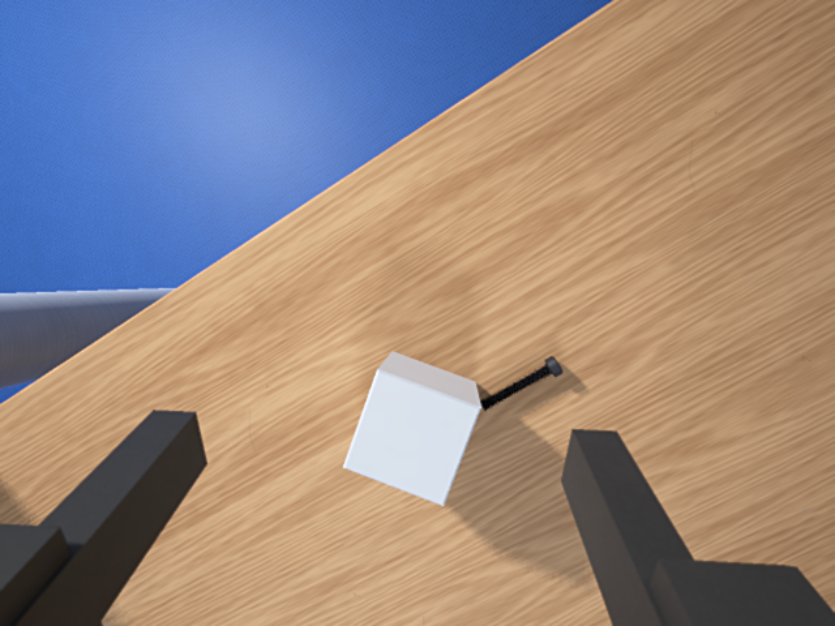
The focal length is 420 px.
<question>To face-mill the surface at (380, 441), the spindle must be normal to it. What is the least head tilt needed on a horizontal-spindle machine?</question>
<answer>Approx. 90°</answer>
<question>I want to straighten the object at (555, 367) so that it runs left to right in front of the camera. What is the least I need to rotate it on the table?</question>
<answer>Approx. 31°</answer>
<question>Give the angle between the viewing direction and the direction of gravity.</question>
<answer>Approx. 6°</answer>
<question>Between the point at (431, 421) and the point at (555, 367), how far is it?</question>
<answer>Approx. 3in</answer>
